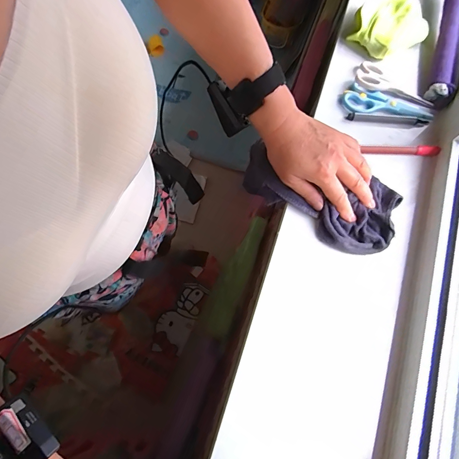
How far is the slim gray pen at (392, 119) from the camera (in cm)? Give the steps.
Edge pixels: (346, 115), (429, 123)
Physical size across the view: about 12.7 cm
Apparent size = sqrt((429 - 346)^2 + (123 - 115)^2) = 83 px
Focal length: about 320 px
Distance = focal length * physical size / apparent size = 320 * 12.7 / 83 = 49.0 cm
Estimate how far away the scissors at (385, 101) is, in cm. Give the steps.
Edge pixels: (339, 103), (431, 108)
Physical size across the view: about 14.2 cm
Apparent size = sqrt((431 - 339)^2 + (108 - 103)^2) = 92 px
Distance = focal length * physical size / apparent size = 320 * 14.2 / 92 = 49.4 cm
